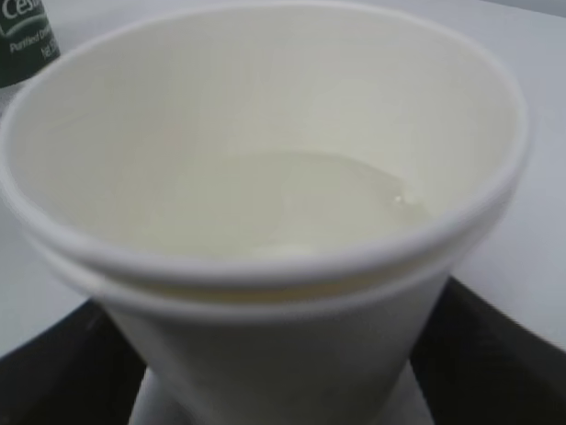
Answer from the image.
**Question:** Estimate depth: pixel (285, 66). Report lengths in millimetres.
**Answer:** The camera is 123 millimetres from pixel (285, 66).

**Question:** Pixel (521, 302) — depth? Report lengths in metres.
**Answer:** It's roughly 0.138 metres from the lens.

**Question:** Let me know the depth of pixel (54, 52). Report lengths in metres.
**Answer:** Its depth is about 0.229 metres.

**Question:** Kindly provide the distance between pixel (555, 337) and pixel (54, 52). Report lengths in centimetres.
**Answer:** Roughly 24.7 centimetres in a straight line.

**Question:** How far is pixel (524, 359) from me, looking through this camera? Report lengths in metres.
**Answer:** Approximately 0.075 metres.

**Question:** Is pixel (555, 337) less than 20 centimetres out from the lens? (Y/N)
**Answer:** Y

